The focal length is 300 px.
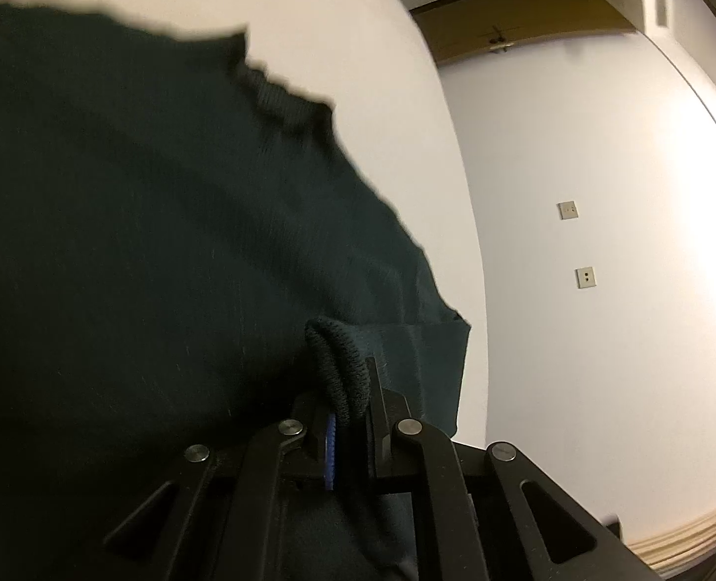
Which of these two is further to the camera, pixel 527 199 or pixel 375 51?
pixel 527 199

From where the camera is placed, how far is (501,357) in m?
1.248

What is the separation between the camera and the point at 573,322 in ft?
3.589

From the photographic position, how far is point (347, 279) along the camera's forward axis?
209 millimetres

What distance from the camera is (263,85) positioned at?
160mm

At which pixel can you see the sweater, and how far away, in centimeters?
(160, 266), 10.5 centimeters

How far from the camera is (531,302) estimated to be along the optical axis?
121.4 cm

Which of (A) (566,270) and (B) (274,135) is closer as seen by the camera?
(B) (274,135)

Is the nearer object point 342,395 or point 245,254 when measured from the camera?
point 342,395

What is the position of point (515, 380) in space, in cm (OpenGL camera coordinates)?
(70.2, -39.7, -119.5)

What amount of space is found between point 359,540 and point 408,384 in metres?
0.146

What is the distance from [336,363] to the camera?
105 mm

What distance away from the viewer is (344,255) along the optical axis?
212 mm

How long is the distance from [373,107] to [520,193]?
4.192 ft

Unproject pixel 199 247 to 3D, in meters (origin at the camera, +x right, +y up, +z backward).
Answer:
(-0.069, 0.019, -0.121)

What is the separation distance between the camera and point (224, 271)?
0.433ft

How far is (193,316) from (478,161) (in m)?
1.687

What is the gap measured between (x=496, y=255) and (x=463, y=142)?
709 millimetres
